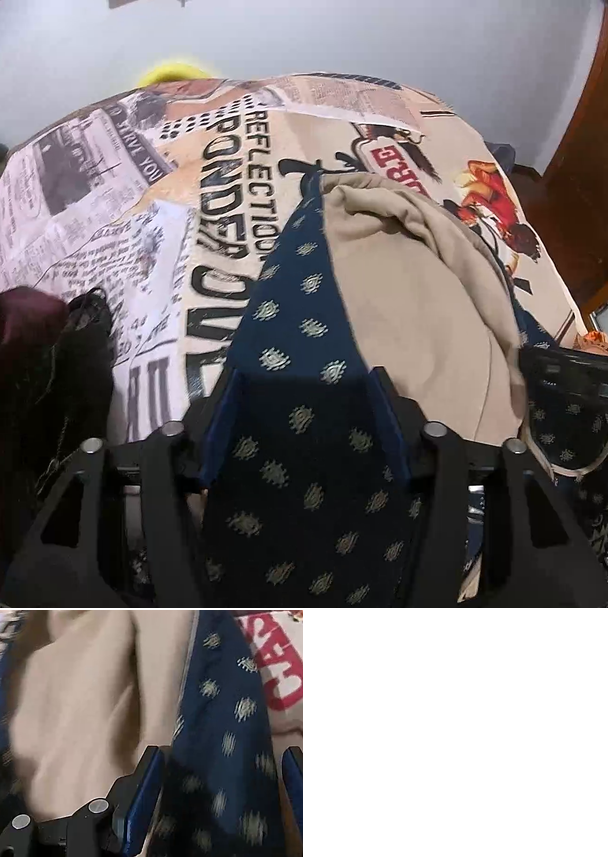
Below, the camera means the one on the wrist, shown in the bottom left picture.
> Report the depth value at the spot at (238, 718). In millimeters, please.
113 mm
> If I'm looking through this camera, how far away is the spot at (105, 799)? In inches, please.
3.5 in
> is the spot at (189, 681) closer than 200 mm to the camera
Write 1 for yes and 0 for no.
1
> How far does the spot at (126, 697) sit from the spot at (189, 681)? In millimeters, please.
34 mm
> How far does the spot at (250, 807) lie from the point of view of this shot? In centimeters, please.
10.1 cm
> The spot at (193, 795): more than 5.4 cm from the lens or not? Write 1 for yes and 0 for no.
1
